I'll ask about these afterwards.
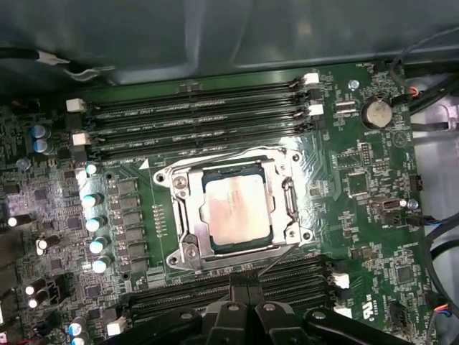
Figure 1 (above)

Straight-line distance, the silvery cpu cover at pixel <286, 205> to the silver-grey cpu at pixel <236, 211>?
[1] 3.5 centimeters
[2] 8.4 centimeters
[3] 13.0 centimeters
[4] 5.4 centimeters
1
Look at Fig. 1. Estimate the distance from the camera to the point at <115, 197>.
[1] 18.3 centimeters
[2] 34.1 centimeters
1
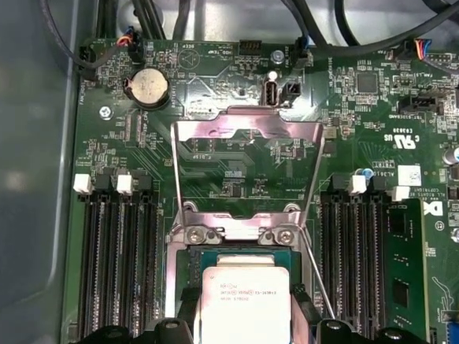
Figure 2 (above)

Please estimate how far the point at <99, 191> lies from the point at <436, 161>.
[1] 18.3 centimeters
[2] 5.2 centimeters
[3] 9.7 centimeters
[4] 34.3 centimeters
1
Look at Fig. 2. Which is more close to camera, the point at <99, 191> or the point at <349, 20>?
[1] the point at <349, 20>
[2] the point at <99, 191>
2
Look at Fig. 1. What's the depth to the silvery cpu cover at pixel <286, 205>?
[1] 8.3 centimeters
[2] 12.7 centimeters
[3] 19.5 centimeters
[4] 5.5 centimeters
3
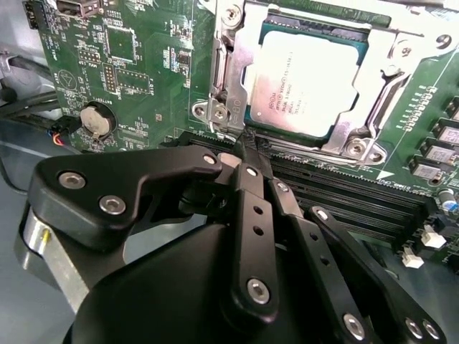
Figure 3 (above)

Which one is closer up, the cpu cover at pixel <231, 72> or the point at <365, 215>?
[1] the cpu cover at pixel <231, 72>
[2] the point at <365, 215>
1
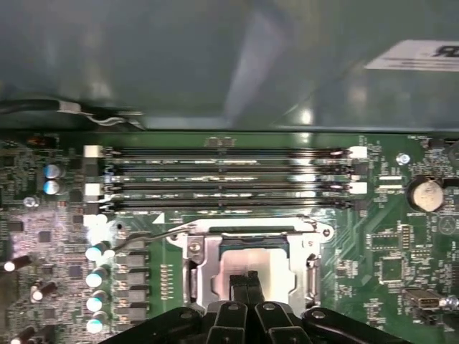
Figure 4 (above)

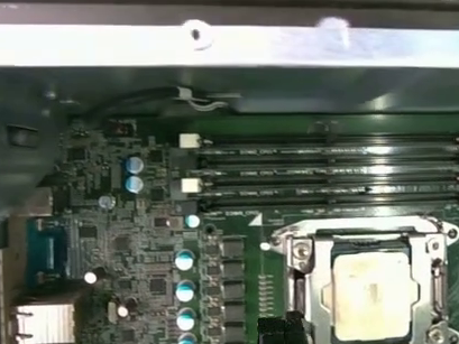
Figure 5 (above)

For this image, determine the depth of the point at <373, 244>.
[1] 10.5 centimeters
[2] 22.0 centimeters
2
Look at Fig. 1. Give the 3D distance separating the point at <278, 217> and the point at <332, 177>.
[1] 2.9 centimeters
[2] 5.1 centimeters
2
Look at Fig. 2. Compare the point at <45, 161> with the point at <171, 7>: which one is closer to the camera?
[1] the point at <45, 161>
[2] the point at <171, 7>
1
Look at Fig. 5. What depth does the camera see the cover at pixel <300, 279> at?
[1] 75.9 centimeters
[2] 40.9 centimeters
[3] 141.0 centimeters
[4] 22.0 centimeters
4
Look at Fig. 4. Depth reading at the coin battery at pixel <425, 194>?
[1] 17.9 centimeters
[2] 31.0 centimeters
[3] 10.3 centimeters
1
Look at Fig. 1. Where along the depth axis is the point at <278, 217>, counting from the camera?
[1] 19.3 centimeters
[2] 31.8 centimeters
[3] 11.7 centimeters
1
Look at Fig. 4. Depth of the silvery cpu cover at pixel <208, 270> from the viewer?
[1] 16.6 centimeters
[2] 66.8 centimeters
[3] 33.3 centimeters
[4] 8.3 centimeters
1
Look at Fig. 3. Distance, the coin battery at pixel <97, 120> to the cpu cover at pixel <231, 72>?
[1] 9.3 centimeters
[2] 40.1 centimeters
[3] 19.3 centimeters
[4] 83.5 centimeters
1
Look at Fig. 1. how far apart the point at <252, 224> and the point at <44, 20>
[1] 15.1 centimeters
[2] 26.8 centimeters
1
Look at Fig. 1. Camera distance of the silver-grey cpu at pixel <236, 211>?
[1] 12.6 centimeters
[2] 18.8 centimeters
2
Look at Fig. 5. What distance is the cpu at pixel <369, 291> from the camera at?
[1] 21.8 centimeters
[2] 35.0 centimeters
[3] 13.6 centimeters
1
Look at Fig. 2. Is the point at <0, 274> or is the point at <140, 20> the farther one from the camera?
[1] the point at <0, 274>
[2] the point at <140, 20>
2
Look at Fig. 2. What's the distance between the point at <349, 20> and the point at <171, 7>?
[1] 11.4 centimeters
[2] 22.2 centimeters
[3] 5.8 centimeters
1
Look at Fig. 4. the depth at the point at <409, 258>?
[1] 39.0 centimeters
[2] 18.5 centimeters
2
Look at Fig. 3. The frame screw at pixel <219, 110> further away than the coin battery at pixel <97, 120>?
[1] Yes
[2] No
2
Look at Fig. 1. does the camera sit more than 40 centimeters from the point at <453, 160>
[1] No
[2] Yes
1
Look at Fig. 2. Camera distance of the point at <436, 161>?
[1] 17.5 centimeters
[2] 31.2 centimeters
1
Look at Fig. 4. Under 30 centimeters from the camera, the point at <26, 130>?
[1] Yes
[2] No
1
